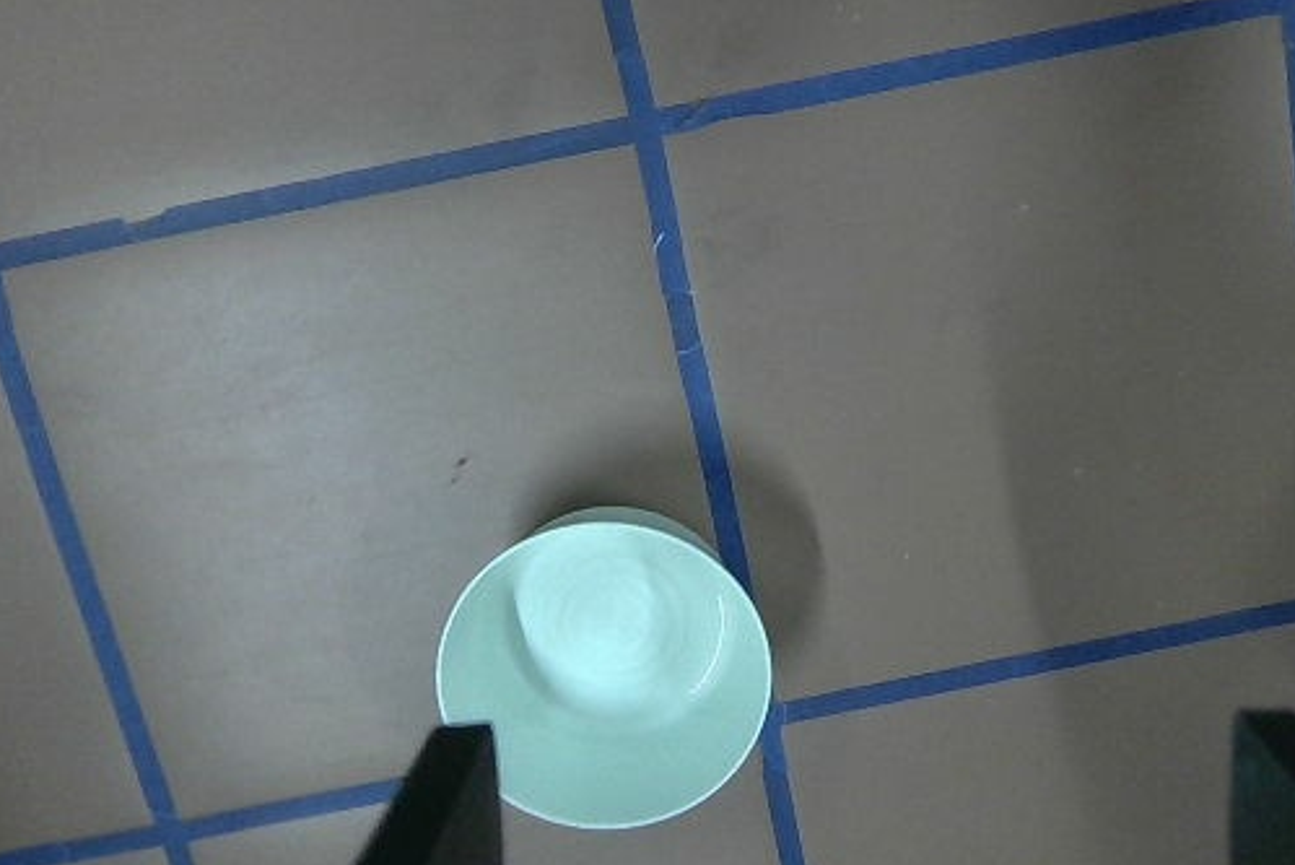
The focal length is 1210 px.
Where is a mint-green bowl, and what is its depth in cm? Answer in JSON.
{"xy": [611, 648], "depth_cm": 47.2}
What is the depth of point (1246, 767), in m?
0.141
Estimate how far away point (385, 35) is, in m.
0.419
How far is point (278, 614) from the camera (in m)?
0.465
